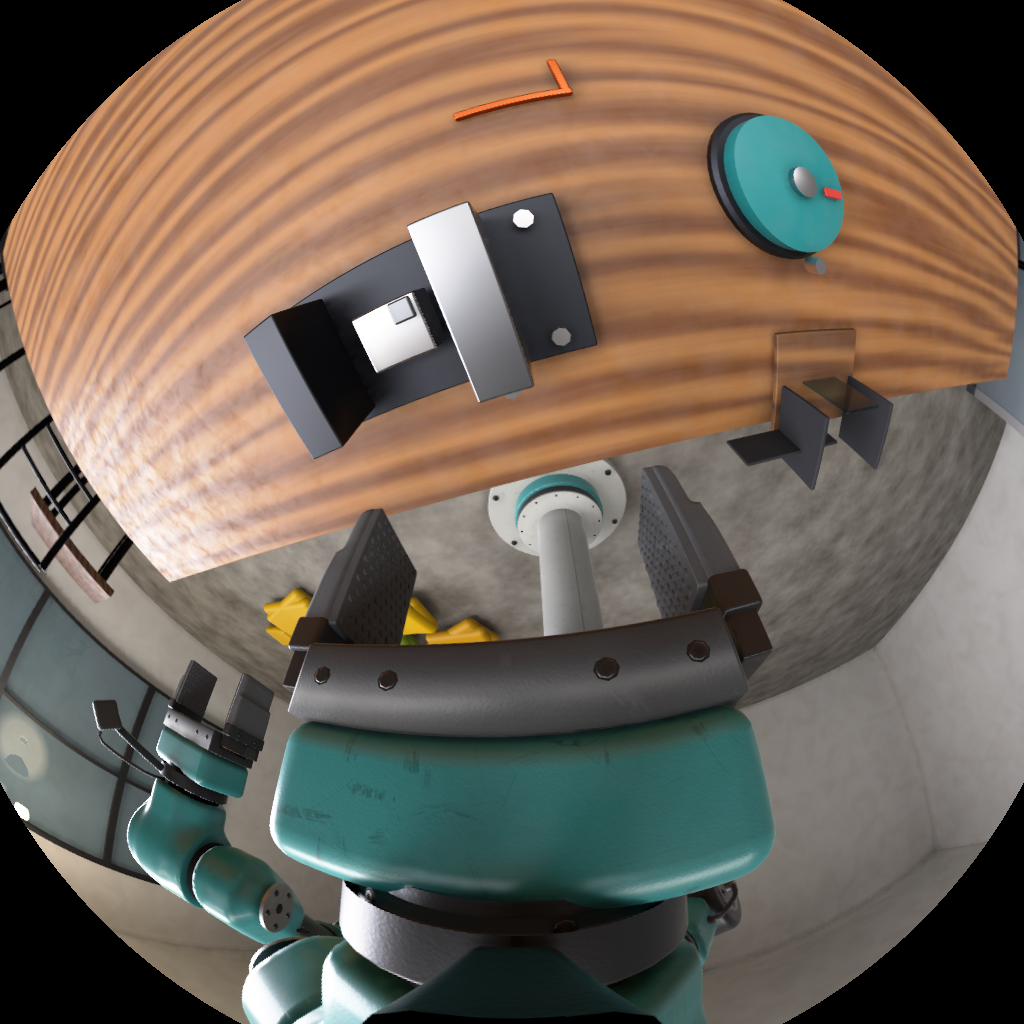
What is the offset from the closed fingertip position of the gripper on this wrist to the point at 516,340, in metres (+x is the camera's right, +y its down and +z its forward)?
(0.001, -0.112, 0.068)

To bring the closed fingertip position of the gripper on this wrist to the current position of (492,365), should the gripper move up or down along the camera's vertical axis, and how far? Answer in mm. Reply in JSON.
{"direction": "up", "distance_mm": 100}

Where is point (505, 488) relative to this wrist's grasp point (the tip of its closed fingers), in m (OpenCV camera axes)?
(-0.025, -0.092, 1.145)

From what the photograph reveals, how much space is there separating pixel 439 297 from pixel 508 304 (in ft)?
0.14

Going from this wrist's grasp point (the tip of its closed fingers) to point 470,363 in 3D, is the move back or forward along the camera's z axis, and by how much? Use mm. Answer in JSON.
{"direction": "forward", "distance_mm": 78}

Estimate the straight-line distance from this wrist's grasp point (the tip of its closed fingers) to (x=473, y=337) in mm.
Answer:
135

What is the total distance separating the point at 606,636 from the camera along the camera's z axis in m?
0.06

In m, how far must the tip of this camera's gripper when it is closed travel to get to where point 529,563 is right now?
1.50

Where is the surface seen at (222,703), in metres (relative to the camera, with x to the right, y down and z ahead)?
(-3.485, 2.305, 2.717)

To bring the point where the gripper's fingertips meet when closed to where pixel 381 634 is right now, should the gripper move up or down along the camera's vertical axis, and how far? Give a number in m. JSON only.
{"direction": "down", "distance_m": 0.036}

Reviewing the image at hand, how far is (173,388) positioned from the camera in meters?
0.28

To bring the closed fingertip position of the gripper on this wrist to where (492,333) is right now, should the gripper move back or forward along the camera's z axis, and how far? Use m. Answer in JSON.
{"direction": "forward", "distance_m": 0.065}

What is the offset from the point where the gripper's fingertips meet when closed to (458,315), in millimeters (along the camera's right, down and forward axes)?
(-34, -126, 58)

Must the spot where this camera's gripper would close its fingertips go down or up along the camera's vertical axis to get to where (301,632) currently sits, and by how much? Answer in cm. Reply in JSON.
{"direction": "down", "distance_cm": 2.8}

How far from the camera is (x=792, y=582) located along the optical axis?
178.2 centimetres

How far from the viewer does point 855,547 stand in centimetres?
158.8

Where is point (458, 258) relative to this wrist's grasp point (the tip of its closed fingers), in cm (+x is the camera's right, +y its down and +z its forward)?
(-3.3, -15.4, 3.4)

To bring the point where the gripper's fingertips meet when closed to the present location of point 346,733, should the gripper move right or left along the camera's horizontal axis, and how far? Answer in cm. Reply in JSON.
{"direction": "left", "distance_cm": 3.4}

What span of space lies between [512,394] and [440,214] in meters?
0.15

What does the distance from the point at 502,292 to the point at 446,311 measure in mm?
36
